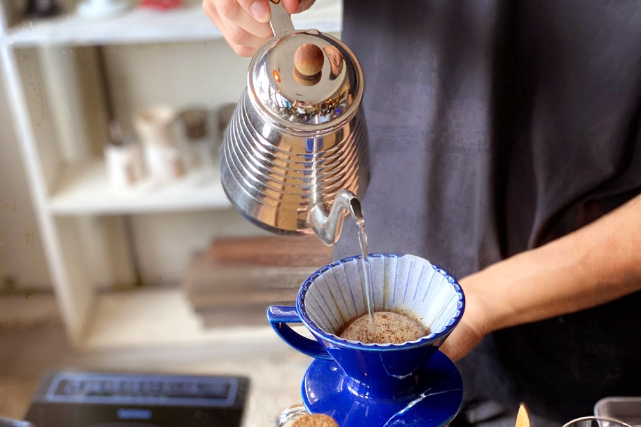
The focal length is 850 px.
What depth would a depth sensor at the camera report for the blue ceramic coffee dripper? 55.0 centimetres
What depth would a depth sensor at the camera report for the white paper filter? 61.1 centimetres
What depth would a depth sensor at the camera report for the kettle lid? 57.4 centimetres
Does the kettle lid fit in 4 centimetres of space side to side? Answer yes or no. no
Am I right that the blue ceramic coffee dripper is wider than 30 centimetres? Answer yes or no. no
